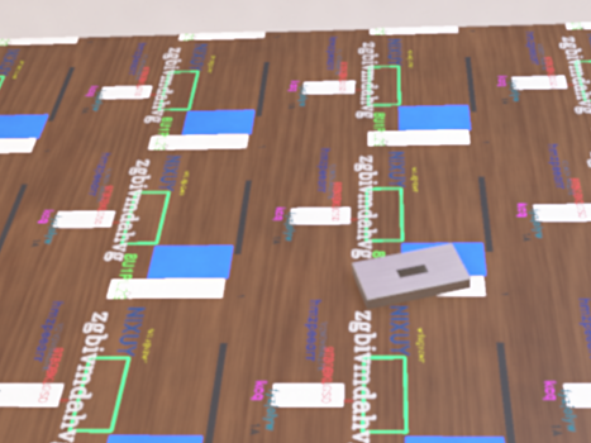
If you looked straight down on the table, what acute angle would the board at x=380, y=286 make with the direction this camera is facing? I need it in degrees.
80 degrees

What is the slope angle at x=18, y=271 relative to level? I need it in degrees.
0 degrees

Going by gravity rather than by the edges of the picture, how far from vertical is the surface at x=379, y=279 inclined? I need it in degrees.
90 degrees

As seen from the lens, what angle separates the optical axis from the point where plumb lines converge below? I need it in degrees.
52 degrees

